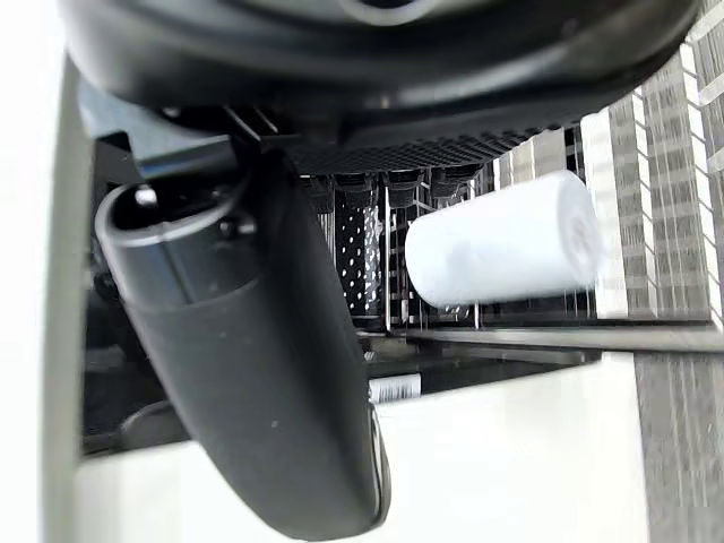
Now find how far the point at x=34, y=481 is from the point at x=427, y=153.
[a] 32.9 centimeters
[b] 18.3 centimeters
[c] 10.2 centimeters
[b] 18.3 centimeters
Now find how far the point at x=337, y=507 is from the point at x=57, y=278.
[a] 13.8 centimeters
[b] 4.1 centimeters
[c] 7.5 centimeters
[a] 13.8 centimeters
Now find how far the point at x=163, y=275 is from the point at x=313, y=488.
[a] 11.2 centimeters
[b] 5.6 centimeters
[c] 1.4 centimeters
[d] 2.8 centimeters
[b] 5.6 centimeters
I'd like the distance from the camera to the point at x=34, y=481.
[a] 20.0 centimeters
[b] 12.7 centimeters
[b] 12.7 centimeters
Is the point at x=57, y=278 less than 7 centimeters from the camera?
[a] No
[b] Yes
[a] No
